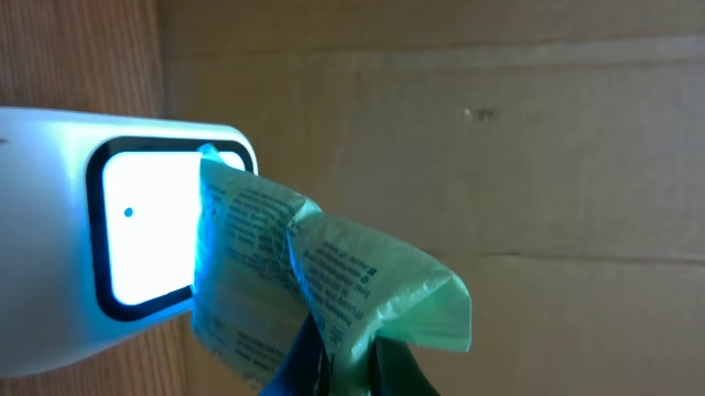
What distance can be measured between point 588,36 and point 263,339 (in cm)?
26.3

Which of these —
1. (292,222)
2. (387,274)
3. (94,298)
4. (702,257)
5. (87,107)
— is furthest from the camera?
(702,257)

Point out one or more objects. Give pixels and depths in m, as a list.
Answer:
- scanner (51, 153): 0.115 m
- crumpled packet (331, 275): 0.080 m

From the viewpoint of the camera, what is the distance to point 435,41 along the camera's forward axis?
0.24 meters

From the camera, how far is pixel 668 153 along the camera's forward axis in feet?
0.75

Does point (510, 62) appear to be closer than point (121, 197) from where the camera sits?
No

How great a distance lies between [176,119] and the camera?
268mm

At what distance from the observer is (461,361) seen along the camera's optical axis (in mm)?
261

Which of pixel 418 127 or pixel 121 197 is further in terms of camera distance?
pixel 418 127

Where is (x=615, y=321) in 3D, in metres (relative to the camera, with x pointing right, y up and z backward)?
(0.184, -0.087, -0.244)

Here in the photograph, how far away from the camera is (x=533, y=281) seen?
9.79 inches

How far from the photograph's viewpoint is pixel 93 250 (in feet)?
0.41

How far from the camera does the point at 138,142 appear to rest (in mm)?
140

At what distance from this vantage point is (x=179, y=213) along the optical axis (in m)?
0.16

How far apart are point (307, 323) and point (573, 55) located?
0.25 metres

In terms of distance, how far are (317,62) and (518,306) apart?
0.23 meters

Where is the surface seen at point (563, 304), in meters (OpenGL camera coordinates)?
(0.150, -0.076, -0.248)

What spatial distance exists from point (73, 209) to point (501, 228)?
238 millimetres
